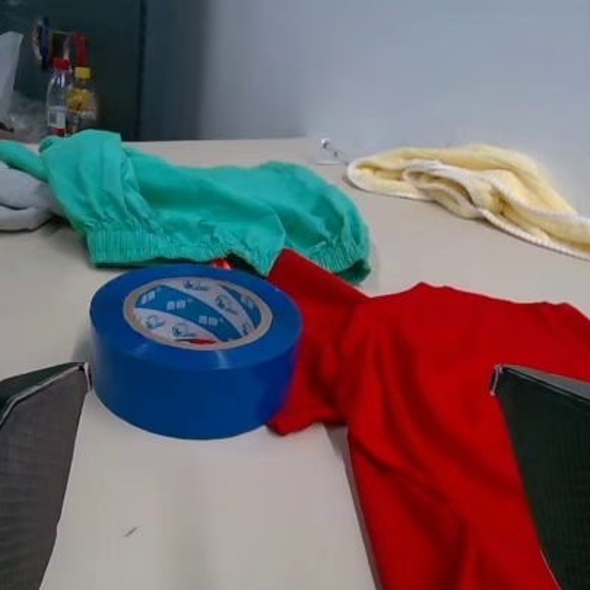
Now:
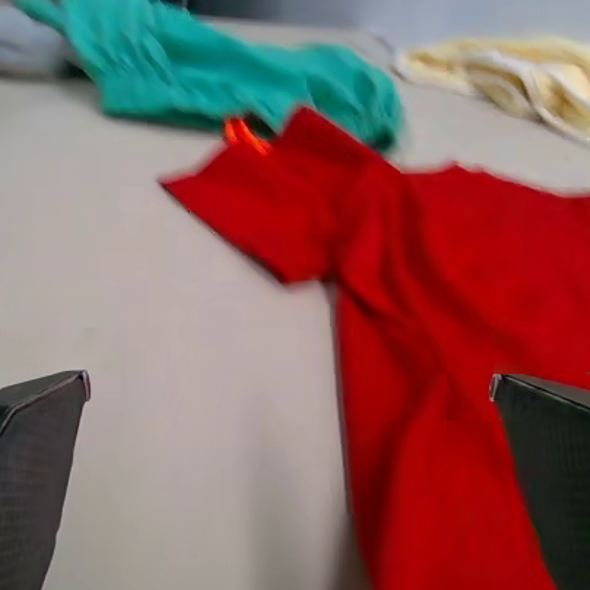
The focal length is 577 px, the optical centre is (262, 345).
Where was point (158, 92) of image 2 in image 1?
[144, 242]
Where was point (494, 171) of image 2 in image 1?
[457, 286]
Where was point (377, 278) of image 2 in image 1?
[382, 427]
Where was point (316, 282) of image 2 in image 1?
[326, 437]
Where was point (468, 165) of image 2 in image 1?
[434, 284]
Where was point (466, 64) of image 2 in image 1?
[411, 172]
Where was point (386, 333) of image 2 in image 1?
[401, 489]
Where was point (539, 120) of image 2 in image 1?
[485, 221]
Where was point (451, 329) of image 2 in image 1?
[458, 474]
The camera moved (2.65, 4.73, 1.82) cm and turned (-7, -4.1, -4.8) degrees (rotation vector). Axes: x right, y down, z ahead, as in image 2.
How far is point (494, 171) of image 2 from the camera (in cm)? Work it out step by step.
Match in image 1: (457, 286)
Lens distortion: small
Corrected for the turn = (457, 286) rotated by (7, 4.1, 4.8) degrees = (516, 230)
Disparity in y = 230 - 171 = 59 px
Pixels from centre = 230 - 345 = -115 px
Depth = (focal length * move down - pixels from centre * move ahead) / disparity = (577 * 4.73 - (-115) * 1.82) / 59 = (2729.21 - (-209.3)) / 59 = 2938.51 / 59 = 49.8 cm
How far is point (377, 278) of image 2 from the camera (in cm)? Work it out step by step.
Match in image 1: (382, 427)
Lens distortion: small
Corrected for the turn = (382, 427) rotated by (7, 4.1, 4.8) degrees = (420, 368)
Disparity in y = 368 - 278 = 90 px
Pixels from centre = 368 - 345 = 23 px
Depth = (focal length * move down - pixels from centre * move ahead) / disparity = (577 * 4.73 - 23 * 1.82) / 90 = (2729.21 - 41.86) / 90 = 2687.35 / 90 = 29.9 cm
